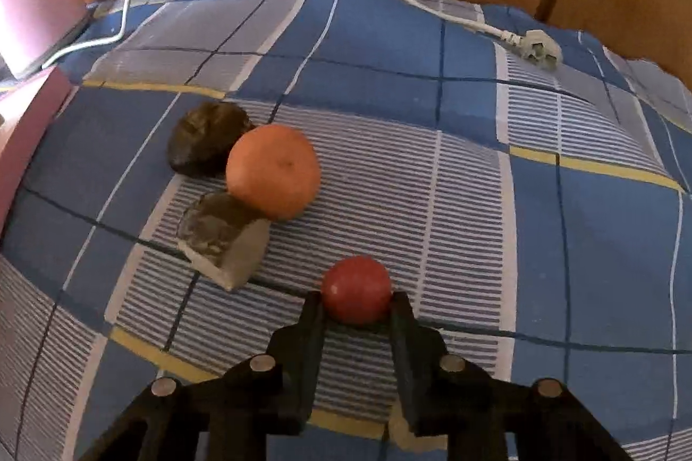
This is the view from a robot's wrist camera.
Question: If the arm picks up objects in order from the left of the image to the right, which does it grab first, the small red fruit near <356, 288> or the grey wedge?
Answer: The grey wedge

Question: Tapping the small red fruit near <356, 288> on its left side as the camera sees it: will that move the small red fruit near <356, 288> away from the grey wedge?
Answer: Yes

